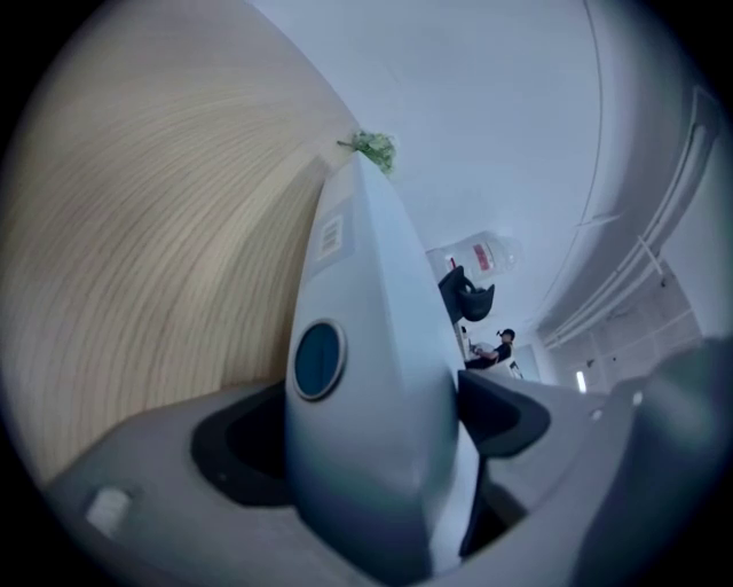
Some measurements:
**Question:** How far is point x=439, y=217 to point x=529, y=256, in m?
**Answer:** 1.07 m

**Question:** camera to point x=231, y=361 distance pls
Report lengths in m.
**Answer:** 0.07 m

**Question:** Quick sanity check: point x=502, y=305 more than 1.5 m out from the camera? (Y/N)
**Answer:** Y

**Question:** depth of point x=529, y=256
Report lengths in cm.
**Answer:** 125 cm

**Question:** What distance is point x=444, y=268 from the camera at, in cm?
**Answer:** 112 cm

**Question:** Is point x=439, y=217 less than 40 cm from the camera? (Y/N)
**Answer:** N

